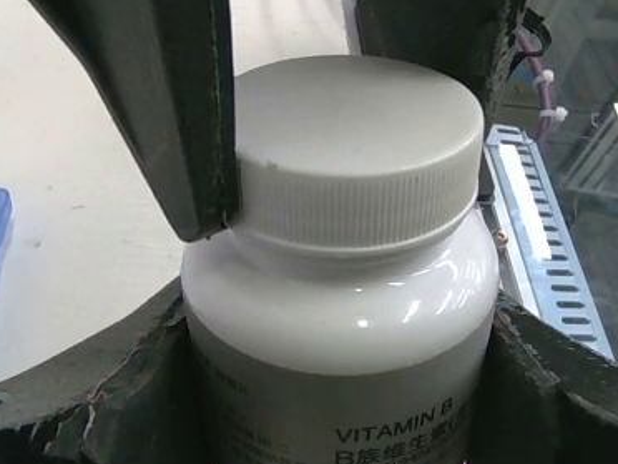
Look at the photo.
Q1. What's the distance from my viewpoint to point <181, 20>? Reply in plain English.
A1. Judging by eye, point <181, 20> is 6.7 centimetres from the camera.

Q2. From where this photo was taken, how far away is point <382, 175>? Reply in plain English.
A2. Point <382, 175> appears at a camera distance of 7.6 centimetres.

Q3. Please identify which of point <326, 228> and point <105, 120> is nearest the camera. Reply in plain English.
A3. Of point <326, 228> and point <105, 120>, nearest the camera position is point <326, 228>.

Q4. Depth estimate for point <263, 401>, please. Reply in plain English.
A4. The camera sees point <263, 401> at a depth of 9.3 centimetres.

